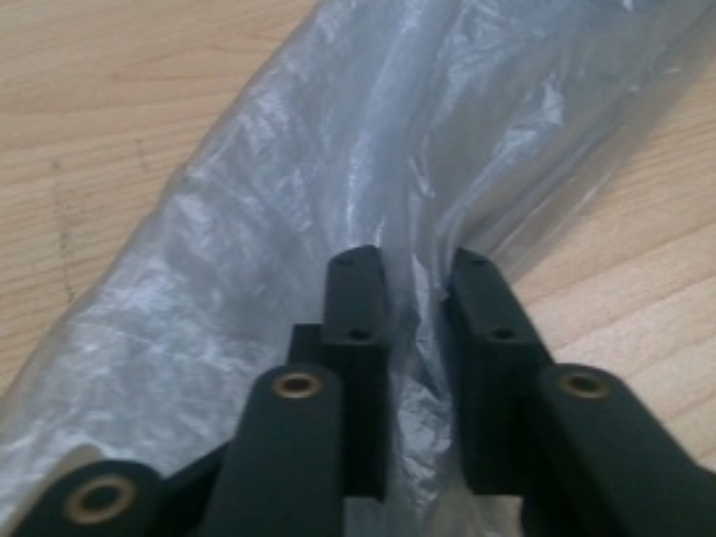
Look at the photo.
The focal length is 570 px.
(1) The bag at pixel (x=422, y=146) — depth?
a. 21.8 centimeters
b. 39.3 centimeters
c. 12.0 centimeters
d. 71.0 centimeters
Solution: c
(2) How distant is the bag at pixel (x=422, y=146) from point (x=598, y=311)?
a. 4.9 centimeters
b. 9.8 centimeters
Solution: a
(3) Where along the depth axis is point (x=598, y=311), counting from the camera?
a. 11.6 centimeters
b. 5.8 centimeters
Solution: a
(4) How far from the camera would you say point (x=680, y=230) is?
a. 12.6 centimeters
b. 23.7 centimeters
c. 6.7 centimeters
d. 44.6 centimeters
Solution: a
(5) I want to know how far point (x=25, y=172) is from the camera.
a. 53.2 centimeters
b. 105.3 centimeters
c. 26.9 centimeters
d. 13.6 centimeters
Solution: d
(6) Find the distance between point (x=538, y=377) and the camera.
a. 15.0 centimeters
b. 7.3 centimeters
c. 30.8 centimeters
Solution: b
(7) Of point (x=440, y=198) and point (x=669, y=122), which has the smaller depth?
a. point (x=440, y=198)
b. point (x=669, y=122)
Solution: a
